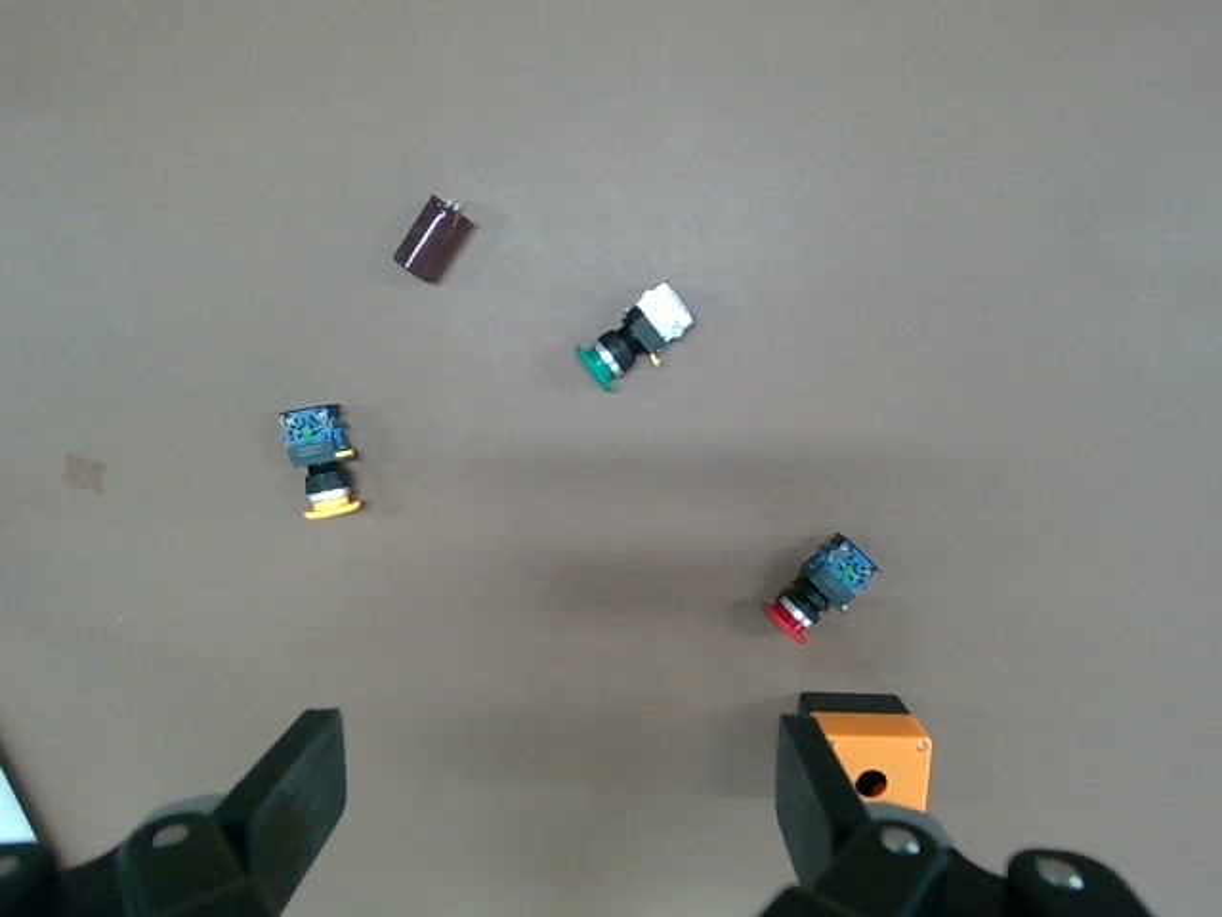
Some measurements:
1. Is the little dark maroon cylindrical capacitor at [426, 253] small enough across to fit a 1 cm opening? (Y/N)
N
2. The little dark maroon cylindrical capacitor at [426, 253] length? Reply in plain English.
About 5.4 cm, I think.
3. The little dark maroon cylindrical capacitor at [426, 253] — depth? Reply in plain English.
Depth: 49.1 cm.
